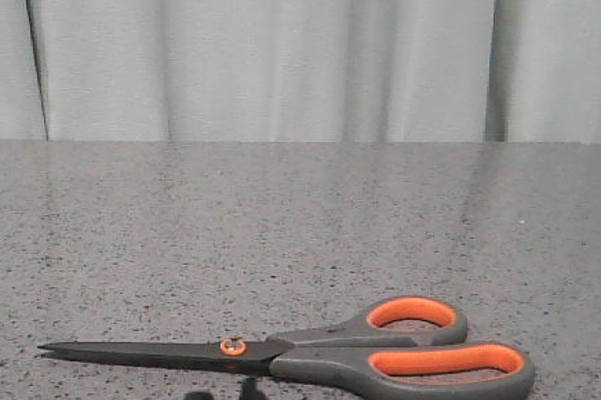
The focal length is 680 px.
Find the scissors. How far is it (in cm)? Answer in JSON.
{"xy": [367, 357], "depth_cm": 27.3}
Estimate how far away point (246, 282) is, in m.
0.355
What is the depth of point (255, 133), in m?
0.617
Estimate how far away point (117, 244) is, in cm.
39.4
